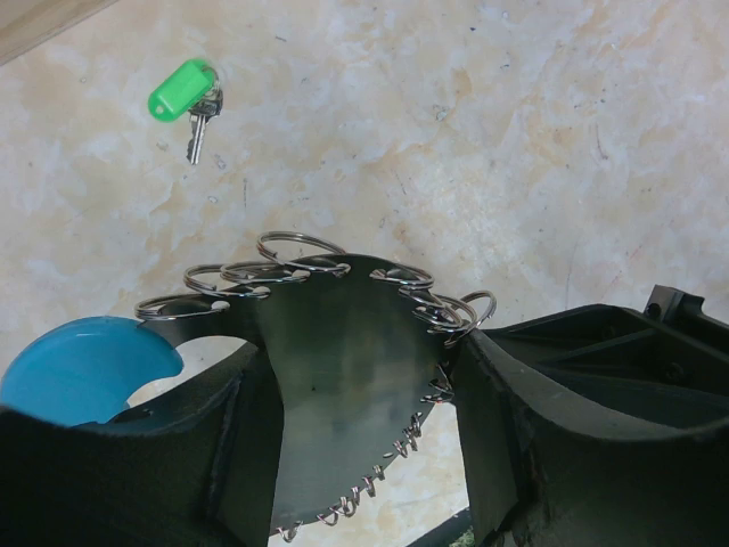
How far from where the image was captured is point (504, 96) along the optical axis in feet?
1.03

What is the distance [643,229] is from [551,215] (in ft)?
0.25

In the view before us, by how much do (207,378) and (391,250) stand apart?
23.0 cm

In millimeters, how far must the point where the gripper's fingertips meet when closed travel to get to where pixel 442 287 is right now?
181

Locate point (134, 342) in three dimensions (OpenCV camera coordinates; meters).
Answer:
(-0.064, 0.019, 0.120)

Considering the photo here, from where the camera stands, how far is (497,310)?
1.078 ft

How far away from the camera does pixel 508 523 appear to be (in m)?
0.08

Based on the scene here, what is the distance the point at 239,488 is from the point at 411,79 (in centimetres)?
28.6

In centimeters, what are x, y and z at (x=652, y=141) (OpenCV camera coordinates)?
(21.2, -9.9, 33.1)

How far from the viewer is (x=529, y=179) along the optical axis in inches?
12.70

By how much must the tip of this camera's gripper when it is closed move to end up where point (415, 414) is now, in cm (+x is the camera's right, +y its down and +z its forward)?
(1.4, 2.8, 0.0)

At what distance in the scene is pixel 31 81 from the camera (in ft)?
0.91

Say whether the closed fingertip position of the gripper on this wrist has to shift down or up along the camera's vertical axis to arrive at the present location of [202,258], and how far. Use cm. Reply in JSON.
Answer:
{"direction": "up", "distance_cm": 3.0}

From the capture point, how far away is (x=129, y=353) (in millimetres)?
120

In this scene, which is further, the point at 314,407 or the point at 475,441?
the point at 314,407

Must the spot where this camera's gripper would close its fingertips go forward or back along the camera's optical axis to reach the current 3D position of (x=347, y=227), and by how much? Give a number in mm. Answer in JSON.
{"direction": "forward", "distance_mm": 161}

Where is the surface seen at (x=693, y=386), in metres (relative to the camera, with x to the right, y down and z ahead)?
(0.104, 0.036, 0.141)

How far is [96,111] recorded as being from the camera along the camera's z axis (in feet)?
0.93

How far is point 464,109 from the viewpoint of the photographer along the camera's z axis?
1.025 feet

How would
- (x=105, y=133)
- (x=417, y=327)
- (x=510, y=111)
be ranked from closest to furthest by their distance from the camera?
(x=417, y=327) < (x=105, y=133) < (x=510, y=111)

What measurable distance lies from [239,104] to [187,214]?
0.08 metres

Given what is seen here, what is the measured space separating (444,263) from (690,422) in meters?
0.21

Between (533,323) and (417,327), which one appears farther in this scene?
(533,323)

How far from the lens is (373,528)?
33.2 cm

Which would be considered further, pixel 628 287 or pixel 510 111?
pixel 628 287

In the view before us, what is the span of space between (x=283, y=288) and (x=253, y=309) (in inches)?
0.41

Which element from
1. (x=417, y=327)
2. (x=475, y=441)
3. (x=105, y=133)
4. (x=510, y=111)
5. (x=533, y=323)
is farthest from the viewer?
(x=510, y=111)
